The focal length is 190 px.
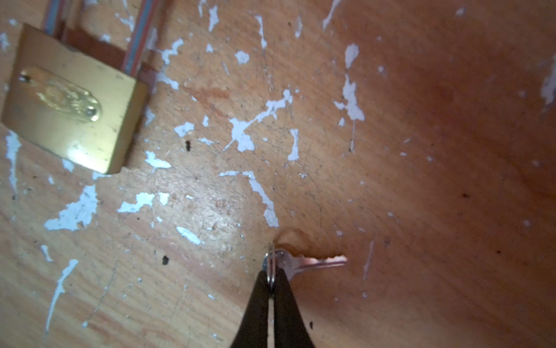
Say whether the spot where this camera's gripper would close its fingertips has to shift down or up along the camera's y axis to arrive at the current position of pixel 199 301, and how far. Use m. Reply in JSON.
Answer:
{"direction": "down", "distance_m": 0.020}

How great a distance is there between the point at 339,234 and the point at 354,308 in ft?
0.131

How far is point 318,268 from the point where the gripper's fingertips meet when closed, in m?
0.028

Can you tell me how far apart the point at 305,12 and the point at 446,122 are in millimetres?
82

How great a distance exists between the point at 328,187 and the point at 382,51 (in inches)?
2.54

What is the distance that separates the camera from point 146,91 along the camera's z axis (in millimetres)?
94

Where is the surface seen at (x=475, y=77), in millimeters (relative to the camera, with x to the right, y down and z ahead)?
(94, -38, 89)

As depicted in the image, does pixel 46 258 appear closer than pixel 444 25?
No

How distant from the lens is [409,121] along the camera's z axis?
0.305ft

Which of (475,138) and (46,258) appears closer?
(475,138)

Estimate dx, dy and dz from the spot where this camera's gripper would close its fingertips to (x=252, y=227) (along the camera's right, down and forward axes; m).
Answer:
(-0.009, -0.021, 0.009)

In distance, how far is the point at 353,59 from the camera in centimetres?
9.2

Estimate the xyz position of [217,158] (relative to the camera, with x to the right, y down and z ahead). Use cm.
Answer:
(-2.8, -0.4, 10.1)

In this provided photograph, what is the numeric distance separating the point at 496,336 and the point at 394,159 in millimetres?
103

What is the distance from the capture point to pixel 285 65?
94mm

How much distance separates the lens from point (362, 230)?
10.0cm

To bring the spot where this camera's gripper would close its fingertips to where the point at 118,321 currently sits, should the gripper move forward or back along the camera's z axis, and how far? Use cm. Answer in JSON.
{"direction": "forward", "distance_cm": 2.0}

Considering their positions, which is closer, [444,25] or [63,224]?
[444,25]

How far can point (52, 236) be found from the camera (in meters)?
0.111

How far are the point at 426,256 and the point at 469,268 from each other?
21mm

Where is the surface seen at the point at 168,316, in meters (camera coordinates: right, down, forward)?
(-0.059, 0.080, 0.112)

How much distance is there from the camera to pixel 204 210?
0.341 feet

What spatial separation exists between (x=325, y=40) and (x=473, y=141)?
0.083m

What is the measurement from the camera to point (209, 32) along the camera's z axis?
0.309 ft

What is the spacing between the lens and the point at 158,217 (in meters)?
0.106
